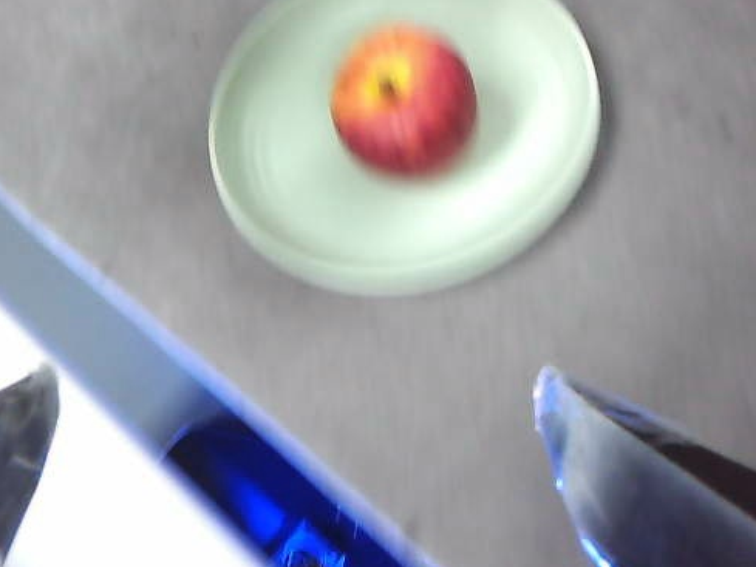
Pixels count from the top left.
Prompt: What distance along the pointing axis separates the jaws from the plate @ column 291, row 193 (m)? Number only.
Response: 0.257

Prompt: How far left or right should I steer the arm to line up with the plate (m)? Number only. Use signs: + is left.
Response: +0.006

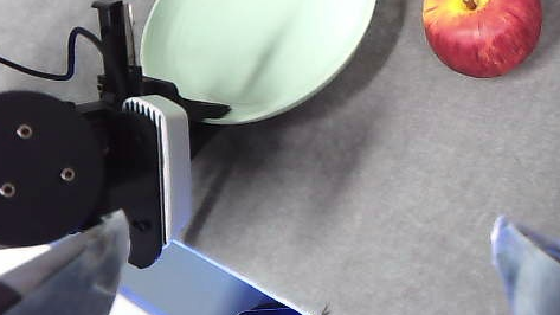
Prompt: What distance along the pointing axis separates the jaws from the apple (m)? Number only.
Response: 0.196

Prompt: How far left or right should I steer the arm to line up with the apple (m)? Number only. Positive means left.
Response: -0.097

